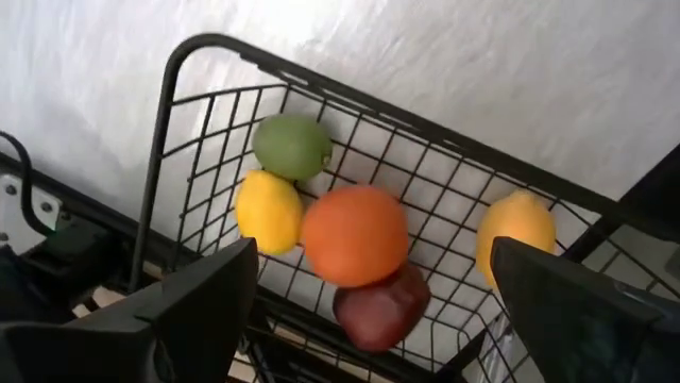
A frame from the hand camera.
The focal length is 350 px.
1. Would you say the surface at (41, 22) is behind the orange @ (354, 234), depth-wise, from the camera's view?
yes
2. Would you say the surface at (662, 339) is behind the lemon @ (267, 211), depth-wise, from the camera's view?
no
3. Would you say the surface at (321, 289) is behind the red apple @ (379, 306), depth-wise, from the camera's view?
yes
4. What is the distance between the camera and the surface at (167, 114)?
approximately 0.144 m
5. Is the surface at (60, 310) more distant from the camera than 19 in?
no
